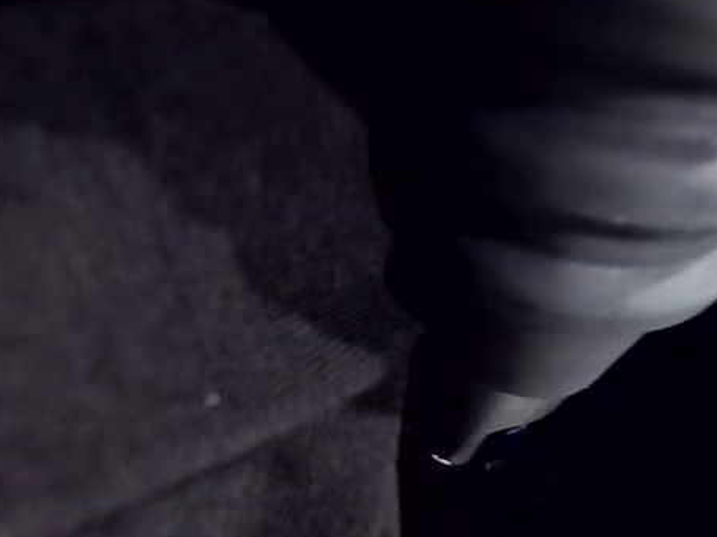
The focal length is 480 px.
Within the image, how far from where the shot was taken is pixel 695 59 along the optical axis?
44mm

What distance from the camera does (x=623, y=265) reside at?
0.062 meters

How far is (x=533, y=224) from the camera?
0.198 ft

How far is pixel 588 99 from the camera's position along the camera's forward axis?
0.167 feet

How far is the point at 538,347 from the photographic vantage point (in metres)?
0.067

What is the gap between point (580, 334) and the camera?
0.215 feet

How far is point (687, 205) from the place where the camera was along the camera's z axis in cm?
5.4

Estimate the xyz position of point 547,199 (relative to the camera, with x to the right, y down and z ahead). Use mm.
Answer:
(23, -8, 57)

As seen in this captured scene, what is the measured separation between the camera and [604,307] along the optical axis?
64 millimetres

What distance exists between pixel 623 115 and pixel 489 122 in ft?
0.047

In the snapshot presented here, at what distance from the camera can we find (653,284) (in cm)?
6.3

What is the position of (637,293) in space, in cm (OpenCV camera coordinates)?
(3.8, 0.4, 6.3)

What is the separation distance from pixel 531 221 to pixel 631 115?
1.6 cm

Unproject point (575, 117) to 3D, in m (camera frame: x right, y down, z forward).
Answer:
(0.024, -0.017, 0.053)

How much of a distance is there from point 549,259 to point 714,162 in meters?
0.021
